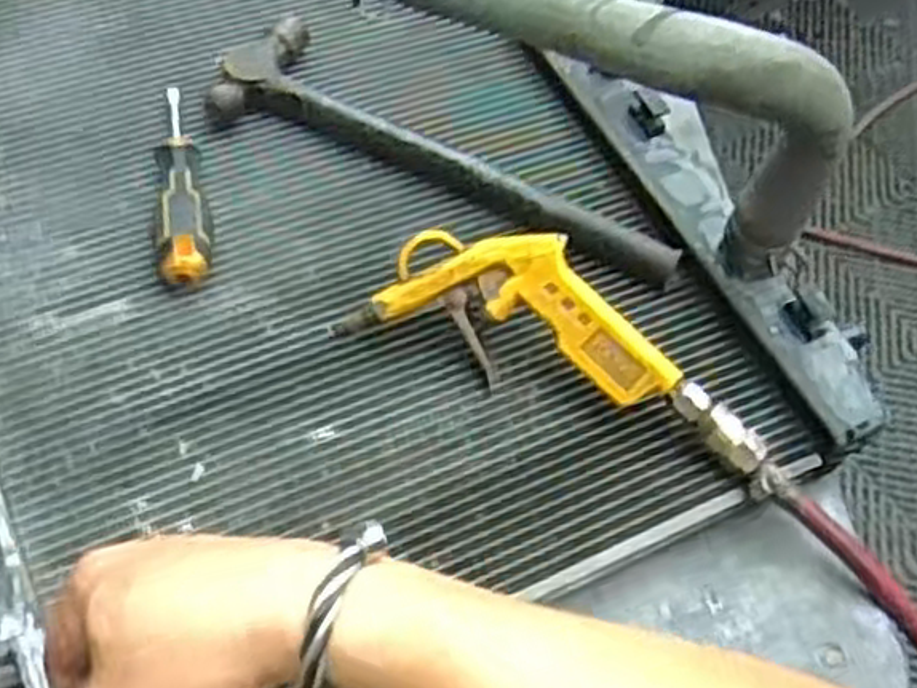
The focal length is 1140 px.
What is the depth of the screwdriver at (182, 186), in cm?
62.7
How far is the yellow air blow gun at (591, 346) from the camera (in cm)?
56.9
